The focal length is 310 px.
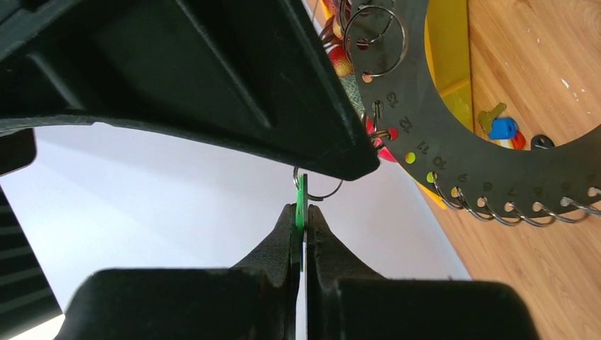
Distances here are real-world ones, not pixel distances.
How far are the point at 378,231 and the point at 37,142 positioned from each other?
2.950 feet

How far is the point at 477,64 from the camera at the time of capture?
30.6 cm

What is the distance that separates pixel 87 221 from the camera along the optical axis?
771 mm

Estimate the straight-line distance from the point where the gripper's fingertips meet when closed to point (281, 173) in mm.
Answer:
605

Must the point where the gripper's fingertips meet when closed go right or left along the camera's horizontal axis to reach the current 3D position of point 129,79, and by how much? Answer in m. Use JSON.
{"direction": "left", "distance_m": 0.048}

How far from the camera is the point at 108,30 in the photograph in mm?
79

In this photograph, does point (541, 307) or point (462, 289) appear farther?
point (541, 307)

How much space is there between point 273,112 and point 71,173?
91.0 centimetres

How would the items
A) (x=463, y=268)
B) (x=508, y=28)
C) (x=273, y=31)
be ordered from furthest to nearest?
(x=463, y=268) > (x=508, y=28) > (x=273, y=31)

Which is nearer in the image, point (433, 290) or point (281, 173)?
point (433, 290)

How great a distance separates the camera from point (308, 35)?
7.7 cm

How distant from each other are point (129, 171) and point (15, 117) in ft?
2.581

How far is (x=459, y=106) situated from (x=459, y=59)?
0.056 metres

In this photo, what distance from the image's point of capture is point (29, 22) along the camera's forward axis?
2.57 inches

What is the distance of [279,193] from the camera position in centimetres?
75.0

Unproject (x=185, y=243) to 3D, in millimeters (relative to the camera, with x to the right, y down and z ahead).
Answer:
(-299, 175, 756)

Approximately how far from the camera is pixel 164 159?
0.767 m

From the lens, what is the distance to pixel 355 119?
0.089 metres

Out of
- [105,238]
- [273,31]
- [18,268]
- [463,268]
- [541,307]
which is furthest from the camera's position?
[18,268]

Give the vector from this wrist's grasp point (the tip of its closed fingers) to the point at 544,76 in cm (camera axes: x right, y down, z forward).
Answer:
(19.2, -9.4, 9.2)

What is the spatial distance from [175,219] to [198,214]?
61mm

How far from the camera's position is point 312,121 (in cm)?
8.9

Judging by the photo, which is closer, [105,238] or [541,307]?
[541,307]

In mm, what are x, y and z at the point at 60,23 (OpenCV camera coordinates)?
(-55, -33, 68)

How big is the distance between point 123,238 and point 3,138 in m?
0.740

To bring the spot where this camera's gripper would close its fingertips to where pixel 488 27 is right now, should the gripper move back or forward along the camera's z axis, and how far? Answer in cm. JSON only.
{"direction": "forward", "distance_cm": 11.8}

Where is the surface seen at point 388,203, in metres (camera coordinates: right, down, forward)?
(0.199, 0.074, 0.738)
